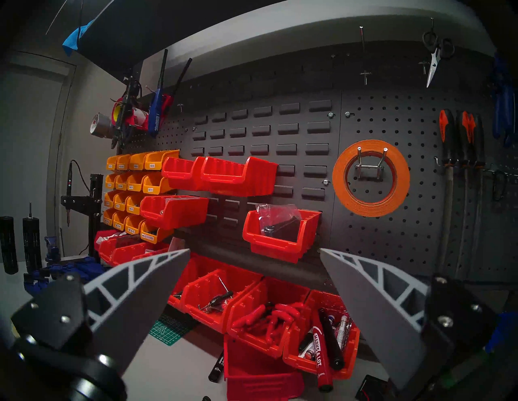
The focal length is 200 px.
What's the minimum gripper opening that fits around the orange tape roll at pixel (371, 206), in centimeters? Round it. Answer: 11 centimeters
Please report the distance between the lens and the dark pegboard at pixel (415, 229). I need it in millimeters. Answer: 342 millimeters
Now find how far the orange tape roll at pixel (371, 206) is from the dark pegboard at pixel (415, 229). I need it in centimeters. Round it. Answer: 15 centimeters
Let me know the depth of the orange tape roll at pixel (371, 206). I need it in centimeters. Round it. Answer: 29 centimeters
